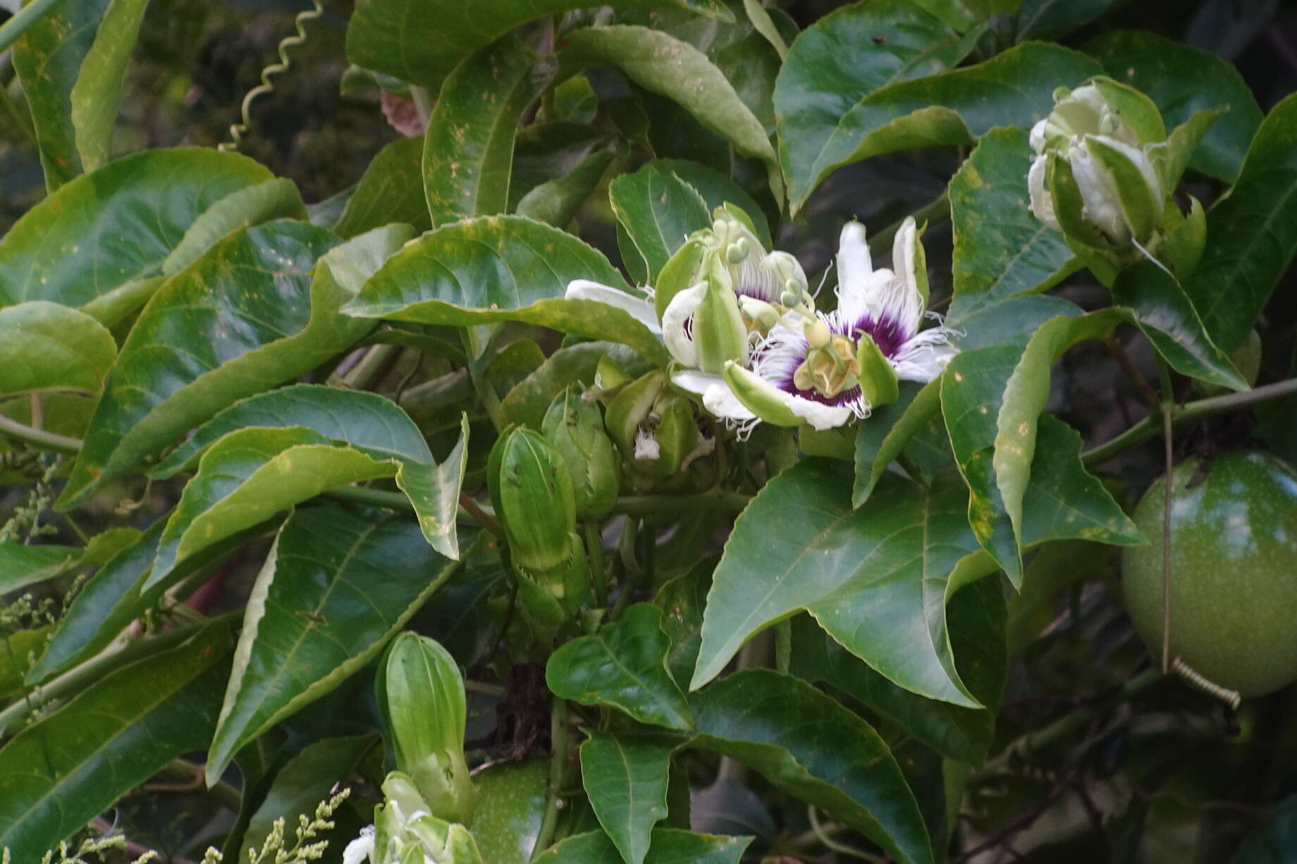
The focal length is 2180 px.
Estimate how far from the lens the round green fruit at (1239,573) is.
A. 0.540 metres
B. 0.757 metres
A. 0.540 metres

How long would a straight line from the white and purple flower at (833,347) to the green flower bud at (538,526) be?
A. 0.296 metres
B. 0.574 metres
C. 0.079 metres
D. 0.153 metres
C. 0.079 metres

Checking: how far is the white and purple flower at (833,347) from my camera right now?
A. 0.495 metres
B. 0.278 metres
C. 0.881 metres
A. 0.495 metres

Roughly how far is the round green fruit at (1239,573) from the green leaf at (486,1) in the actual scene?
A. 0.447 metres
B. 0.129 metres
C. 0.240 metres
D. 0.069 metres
C. 0.240 metres

